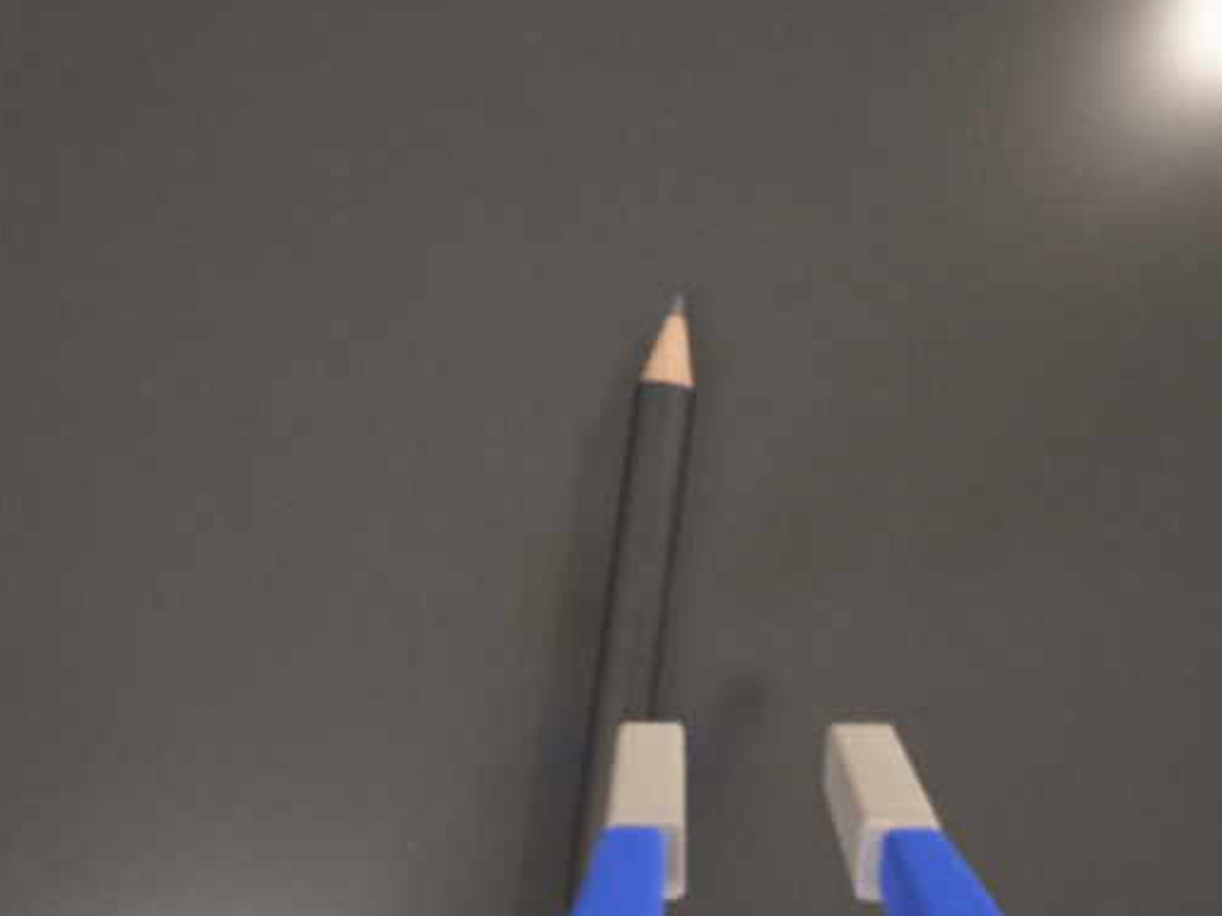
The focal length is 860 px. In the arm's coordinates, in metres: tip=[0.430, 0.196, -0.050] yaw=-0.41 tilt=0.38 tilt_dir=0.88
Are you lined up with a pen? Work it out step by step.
Pen: pixel (637, 582)
Spot straight below the gripper: (714, 721)
Gap right in the image ≈ -0.014 m
Gap up in the image ≈ 0.024 m
Image right, in the arm's axes = (cos(yaw), sin(yaw)) = (cos(-0.41), sin(-0.41)) = (0.917, -0.399)
Image up, in the arm's axes = (-sin(yaw), cos(yaw)) = (0.399, 0.917)
Move = gap right · image right + gap up · image up = -0.014 · (0.917, -0.399) + 0.024 · (0.399, 0.917) = (-0.003, 0.028) m
Target = tip + move = (0.430, 0.196) + (-0.003, 0.028) = (0.427, 0.224) m
Length of the move = √((-0.003)² + 0.028²) = 0.028 m
Lined up (within 0.02 m)? 0.028 ≥ 0.02, so no
